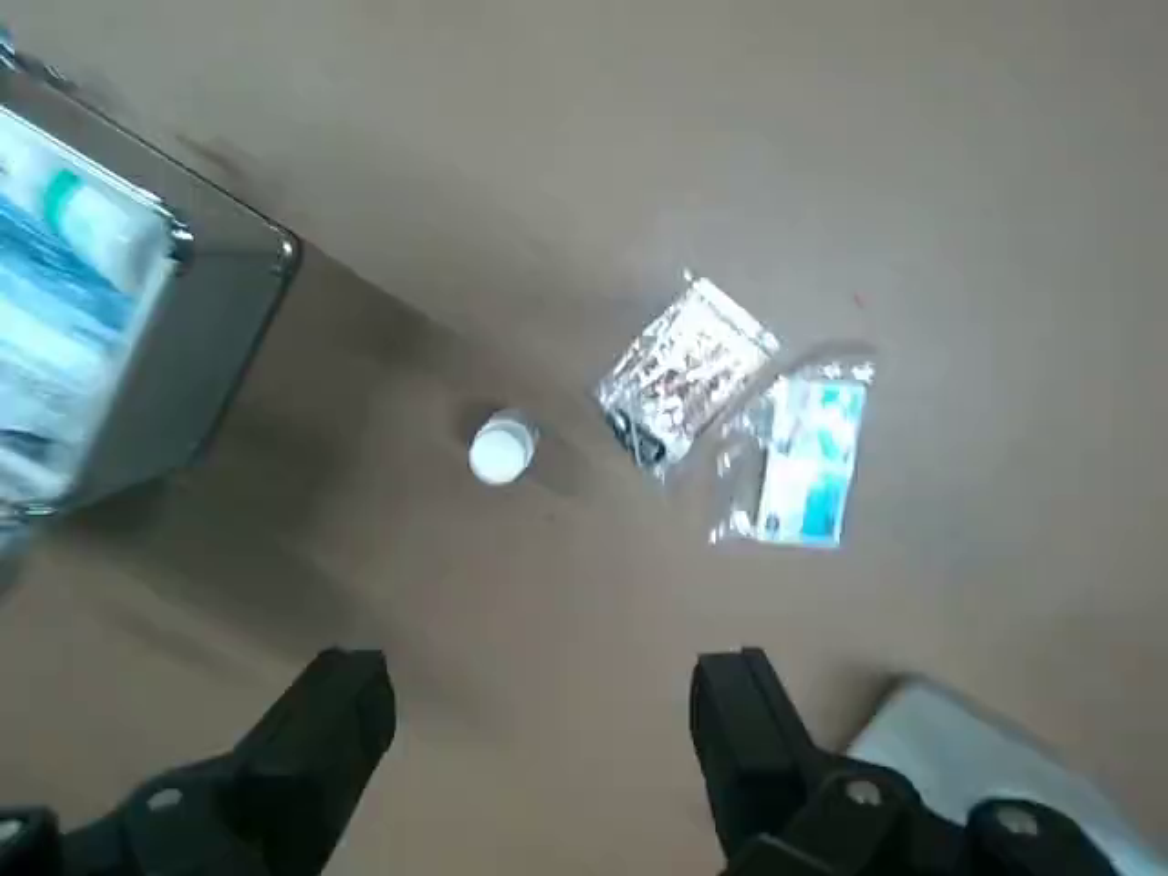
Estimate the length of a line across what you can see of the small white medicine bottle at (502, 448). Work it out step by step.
Actual size ≈ 3.6 cm
Opposite edges: (480, 426), (524, 470)
Size in pixels = √((524 - 480)² + (470 - 426)²) = 62 px
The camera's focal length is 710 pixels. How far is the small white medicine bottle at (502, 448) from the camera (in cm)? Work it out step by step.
Distance = focal length × actual size / size in pixels = 710 × 3.6 / 62 = 41.2 cm
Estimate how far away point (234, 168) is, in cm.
42.9
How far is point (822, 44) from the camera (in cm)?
40.3
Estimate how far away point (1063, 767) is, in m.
0.49
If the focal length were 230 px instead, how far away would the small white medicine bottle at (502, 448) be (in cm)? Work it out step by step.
Distance = focal length × actual size / size in pixels = 230 × 3.6 / 62 = 13.4 cm
